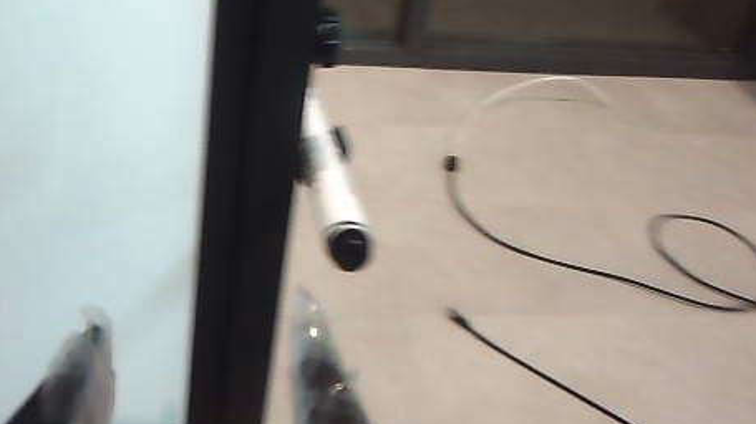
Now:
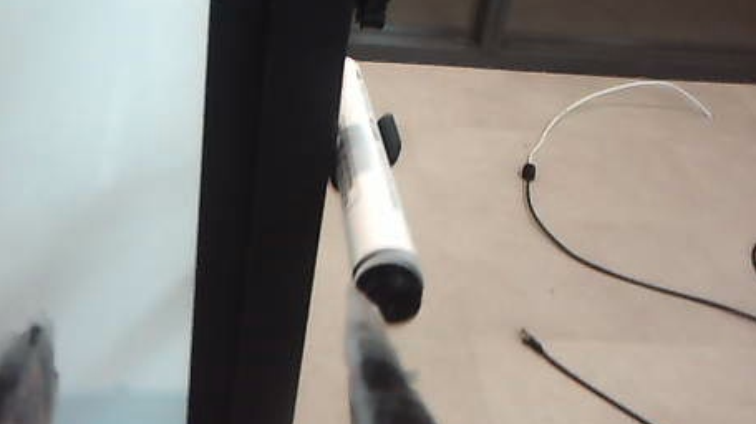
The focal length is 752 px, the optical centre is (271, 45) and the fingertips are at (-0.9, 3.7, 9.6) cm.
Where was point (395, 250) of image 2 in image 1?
[352, 224]
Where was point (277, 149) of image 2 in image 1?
[259, 157]
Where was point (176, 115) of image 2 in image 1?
[181, 132]
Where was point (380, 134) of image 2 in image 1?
[337, 141]
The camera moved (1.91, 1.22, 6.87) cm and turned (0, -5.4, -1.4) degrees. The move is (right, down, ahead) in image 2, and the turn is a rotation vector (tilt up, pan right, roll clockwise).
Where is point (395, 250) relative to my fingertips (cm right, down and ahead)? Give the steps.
In image 1: (352, 224)
Lens distortion: small
Corrected for the turn = (352, 224) rotated by (0, 5.4, 1.4) degrees = (420, 229)
Parallax in x = 420 - 395 = 25 px
Pixels from centre = 420 - 271 = 149 px
Depth = (focal length × move right - pixels from centre × move ahead) / parallax = (752 × 1.91 - 149 × 6.87) / 25 = (1436.32 - 1023.63) / 25 = 412.69 / 25 = 16.5 cm
Right of the camera = (x - centre x) × depth / focal length = (395 - 271) × 16.5 / 752 = 2.7 cm
Down from the camera = (y - centre y) × depth / focal length = (250 - 45) × 16.5 / 752 = 4.5 cm
Offset = (right, down, depth) - fingertips = (2.7, 4.5, 16.5) - (-0.9, 3.7, 9.6) = (3.6, 0.8, 6.9) cm
Is that point where the fingertips would close? no
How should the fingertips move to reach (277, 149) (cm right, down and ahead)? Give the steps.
In image 1: (259, 157)
Lens distortion: small
Corrected for the turn = (259, 157) rotated by (0, 5.4, 1.4) degrees = (327, 158)
Parallax in x = 327 - 277 = 50 px
Pixels from centre = 327 - 271 = 56 px
Depth = (focal length × move right - pixels from centre × move ahead) / parallax = (752 × 1.91 - 56 × 6.87) / 50 = (1436.32 - 384.72) / 50 = 1051.6 / 50 = 21.0 cm
Right of the camera = (x - centre x) × depth / focal length = (277 - 271) × 21.0 / 752 = 0.2 cm
Down from the camera = (y - centre y) × depth / focal length = (149 - 45) × 21.0 / 752 = 2.9 cm
Offset = (right, down, depth) - fingertips = (0.2, 2.9, 21.0) - (-0.9, 3.7, 9.6) = (1.1, -0.8, 11.4) cm
Is that point where the fingertips would close? no
